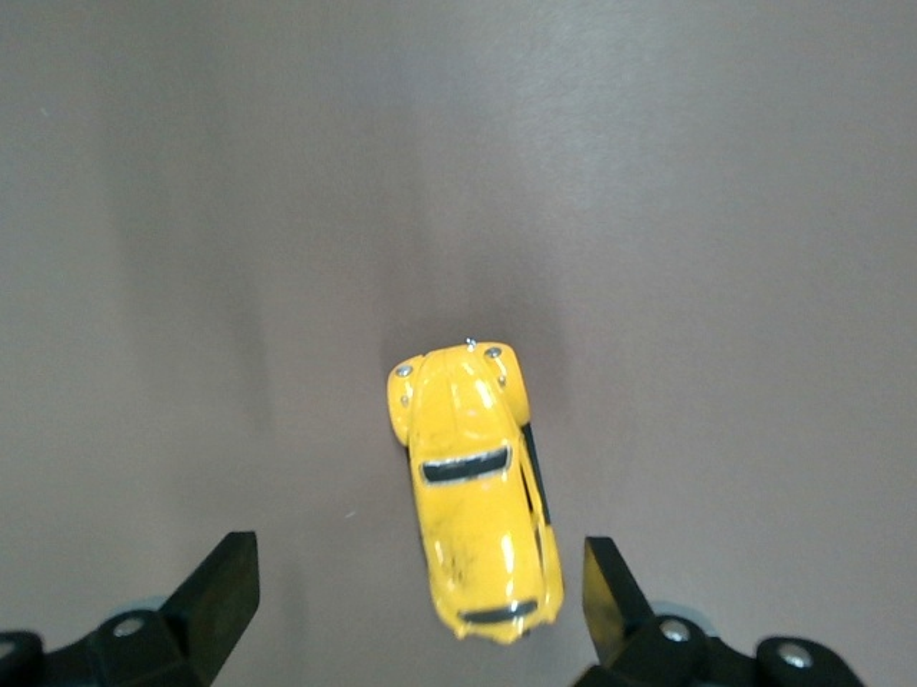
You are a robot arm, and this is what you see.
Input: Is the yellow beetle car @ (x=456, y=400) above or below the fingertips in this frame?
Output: above
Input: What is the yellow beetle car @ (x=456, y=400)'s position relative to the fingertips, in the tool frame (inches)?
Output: right by 0.4, then up by 1.6, then forward by 0.6
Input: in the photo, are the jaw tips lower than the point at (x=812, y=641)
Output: no
